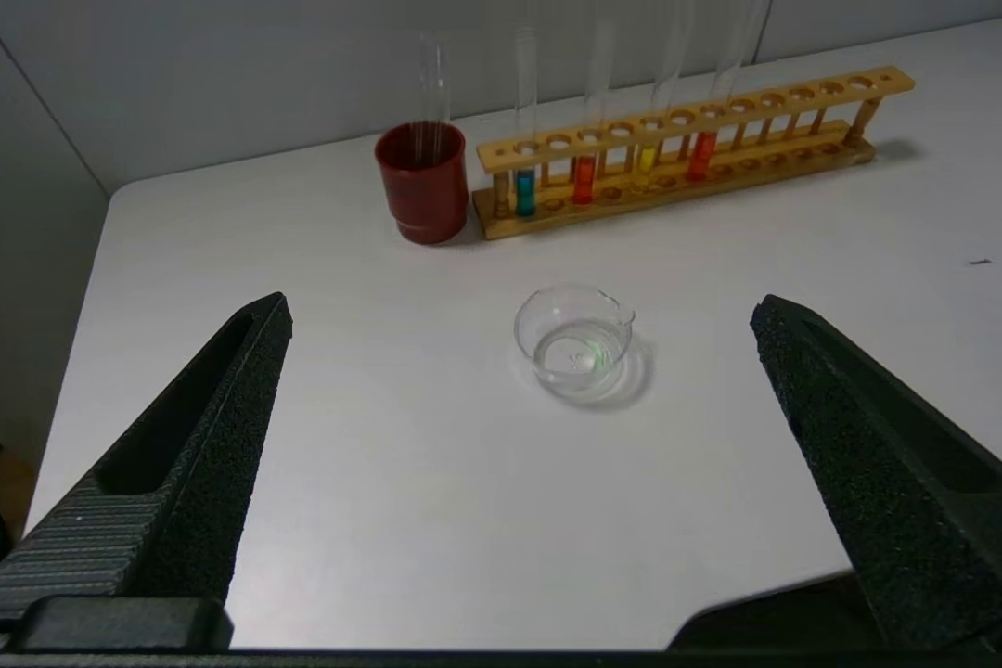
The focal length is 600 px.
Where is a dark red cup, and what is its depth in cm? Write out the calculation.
Position in the image: (424, 184)
Endpoints: (384, 186), (466, 180)
Span in pixels = √((466 − 384)² + (186 − 180)²) = 82 px
Actual span ≈ 7.3 cm
Distance = focal length × actual span ÷ span in pixels = 600 × 7.3 ÷ 82 = 53.4 cm
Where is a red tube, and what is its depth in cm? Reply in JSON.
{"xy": [584, 170], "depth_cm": 55.1}
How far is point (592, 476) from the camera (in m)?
0.419
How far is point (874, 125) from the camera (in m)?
0.630
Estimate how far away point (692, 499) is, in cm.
40.2
